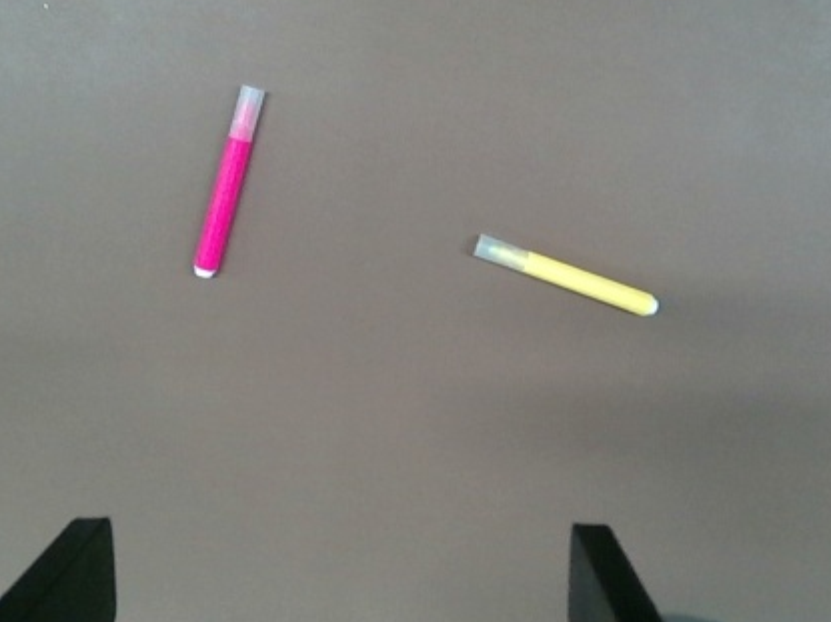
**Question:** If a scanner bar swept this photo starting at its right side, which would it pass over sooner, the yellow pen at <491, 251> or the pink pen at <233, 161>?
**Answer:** the yellow pen

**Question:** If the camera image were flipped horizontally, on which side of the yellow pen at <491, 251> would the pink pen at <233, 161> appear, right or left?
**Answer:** right

